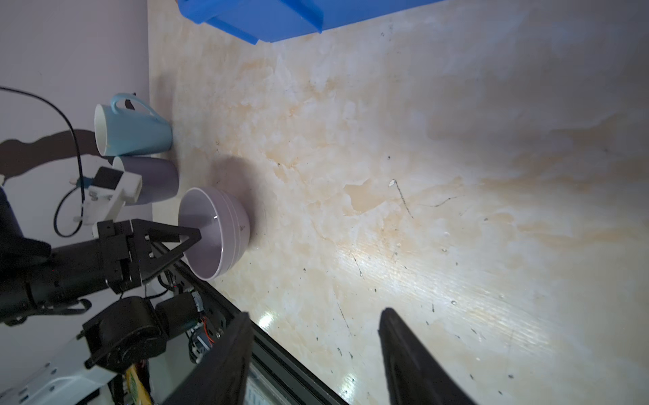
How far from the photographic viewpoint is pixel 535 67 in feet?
0.468

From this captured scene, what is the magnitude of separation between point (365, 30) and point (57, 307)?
411 mm

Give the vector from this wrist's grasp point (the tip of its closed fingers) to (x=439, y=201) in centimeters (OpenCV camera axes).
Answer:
(10.0, -4.4, 8.7)

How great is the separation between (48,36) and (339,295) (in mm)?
684

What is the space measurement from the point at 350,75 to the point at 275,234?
0.197 m

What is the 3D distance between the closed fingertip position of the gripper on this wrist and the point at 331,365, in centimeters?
21.7

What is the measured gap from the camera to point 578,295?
0.140m

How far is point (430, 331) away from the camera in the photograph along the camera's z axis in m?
0.194

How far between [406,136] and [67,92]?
66.4 cm

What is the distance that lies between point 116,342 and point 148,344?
0.043m

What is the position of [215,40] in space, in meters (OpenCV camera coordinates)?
(-0.152, -0.217, 0.346)

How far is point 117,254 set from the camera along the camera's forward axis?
0.831ft

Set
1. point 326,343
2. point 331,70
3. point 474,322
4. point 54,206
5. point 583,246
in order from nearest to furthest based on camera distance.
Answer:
point 583,246 → point 474,322 → point 331,70 → point 326,343 → point 54,206

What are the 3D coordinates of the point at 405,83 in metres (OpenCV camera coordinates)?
(0.075, -0.085, 0.190)

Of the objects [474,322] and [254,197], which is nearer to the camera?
[474,322]

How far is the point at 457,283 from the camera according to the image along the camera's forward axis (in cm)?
17.9

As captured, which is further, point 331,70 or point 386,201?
point 331,70

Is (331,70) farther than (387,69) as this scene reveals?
Yes

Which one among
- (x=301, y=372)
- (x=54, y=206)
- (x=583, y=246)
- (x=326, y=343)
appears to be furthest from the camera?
(x=54, y=206)

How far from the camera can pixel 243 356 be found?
8.4 centimetres

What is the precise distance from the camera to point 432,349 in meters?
0.194

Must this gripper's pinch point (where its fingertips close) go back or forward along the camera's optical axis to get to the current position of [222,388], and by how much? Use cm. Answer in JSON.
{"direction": "back", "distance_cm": 2.7}

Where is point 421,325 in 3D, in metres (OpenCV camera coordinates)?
(0.092, 0.108, 0.198)

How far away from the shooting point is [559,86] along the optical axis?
0.450ft

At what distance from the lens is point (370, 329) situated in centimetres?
22.8

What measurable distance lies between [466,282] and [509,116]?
0.380ft

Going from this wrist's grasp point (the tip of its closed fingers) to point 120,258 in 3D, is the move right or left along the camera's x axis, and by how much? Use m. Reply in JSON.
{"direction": "left", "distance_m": 0.217}
